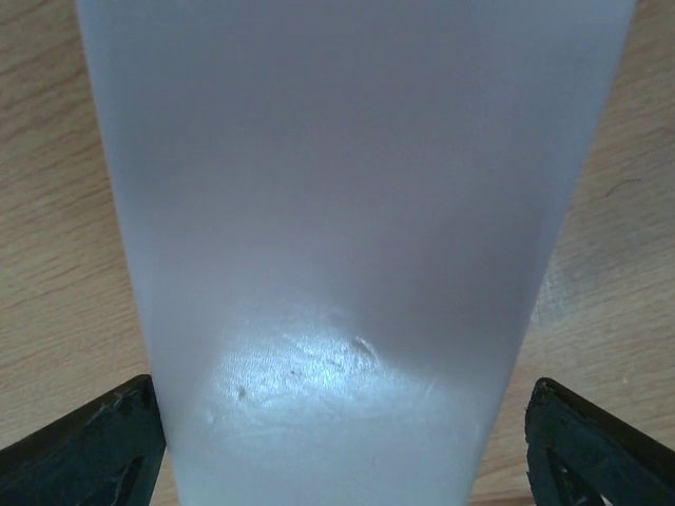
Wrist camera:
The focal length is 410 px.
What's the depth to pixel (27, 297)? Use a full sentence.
Pixel (27, 297) lies at roughly 0.114 m from the camera.
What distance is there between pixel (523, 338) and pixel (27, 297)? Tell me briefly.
Straight-line distance, pixel (523, 338) to pixel (27, 297): 0.135 m.
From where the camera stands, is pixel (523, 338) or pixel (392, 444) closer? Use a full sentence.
Out of pixel (523, 338) and pixel (392, 444), closest to the camera is pixel (392, 444).
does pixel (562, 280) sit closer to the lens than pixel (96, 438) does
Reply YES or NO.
NO
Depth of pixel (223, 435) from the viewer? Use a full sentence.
The camera is separated from pixel (223, 435) by 0.081 m.
